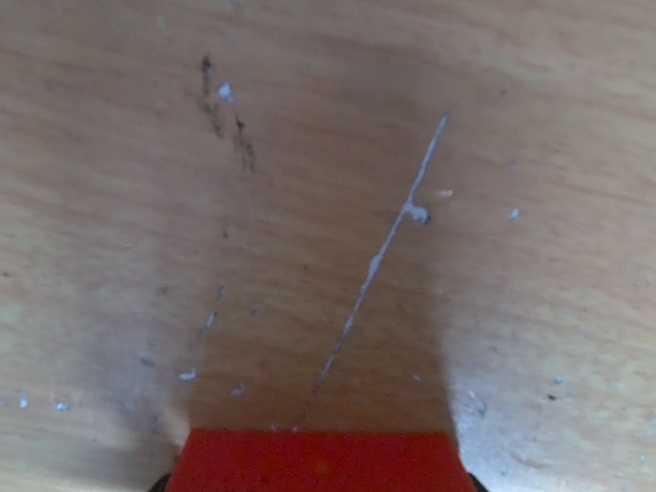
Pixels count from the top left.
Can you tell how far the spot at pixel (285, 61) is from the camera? About 0.070 meters from the camera.
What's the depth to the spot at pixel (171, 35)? Maybe 0.068 meters.
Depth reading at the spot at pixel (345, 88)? I'd say 0.072 meters.
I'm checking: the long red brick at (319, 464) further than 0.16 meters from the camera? Nope
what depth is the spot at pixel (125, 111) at The depth is 0.070 meters.
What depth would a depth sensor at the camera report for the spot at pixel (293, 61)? Depth: 0.070 meters.
